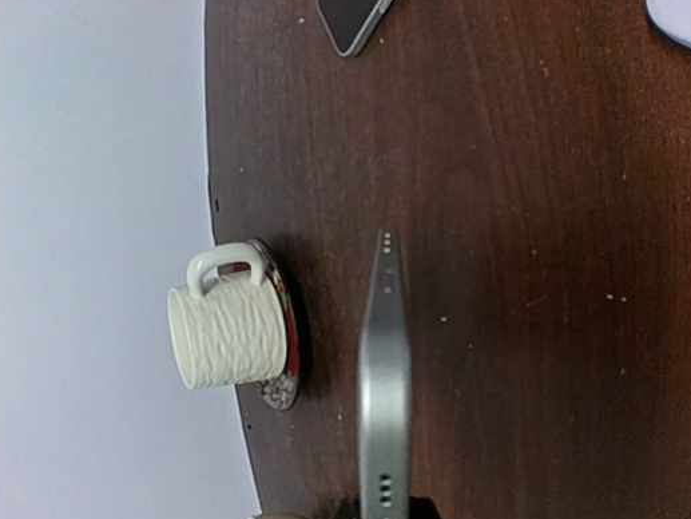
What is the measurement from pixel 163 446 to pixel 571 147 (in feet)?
2.01

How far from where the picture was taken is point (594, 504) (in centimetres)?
15.2

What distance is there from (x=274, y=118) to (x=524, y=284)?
0.27m

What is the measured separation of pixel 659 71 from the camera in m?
0.12

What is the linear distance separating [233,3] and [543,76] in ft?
1.38

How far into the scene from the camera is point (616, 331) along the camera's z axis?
0.469 ft

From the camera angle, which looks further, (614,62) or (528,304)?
(528,304)

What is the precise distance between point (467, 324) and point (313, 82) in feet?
0.68

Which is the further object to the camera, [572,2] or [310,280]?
[310,280]

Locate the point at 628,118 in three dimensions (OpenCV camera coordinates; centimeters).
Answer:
(9.7, -5.1, 13.0)

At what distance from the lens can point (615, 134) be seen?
13.6 cm

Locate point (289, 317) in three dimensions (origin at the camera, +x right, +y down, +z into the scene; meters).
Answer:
(-0.045, 0.046, 0.353)

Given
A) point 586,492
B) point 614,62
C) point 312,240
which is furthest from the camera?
point 312,240

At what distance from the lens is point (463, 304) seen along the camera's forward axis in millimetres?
212

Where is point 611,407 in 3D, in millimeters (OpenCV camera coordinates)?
(102, 56, 146)

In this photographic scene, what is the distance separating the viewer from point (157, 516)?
0.55 m

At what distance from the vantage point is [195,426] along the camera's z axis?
0.59 metres

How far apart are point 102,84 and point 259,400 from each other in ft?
1.50

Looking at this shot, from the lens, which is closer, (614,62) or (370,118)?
(614,62)

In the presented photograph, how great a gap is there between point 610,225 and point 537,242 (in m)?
0.03

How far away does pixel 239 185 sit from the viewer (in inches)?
18.33

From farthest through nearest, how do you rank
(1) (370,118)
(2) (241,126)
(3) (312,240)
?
(2) (241,126) > (3) (312,240) > (1) (370,118)

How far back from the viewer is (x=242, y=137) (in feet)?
1.47
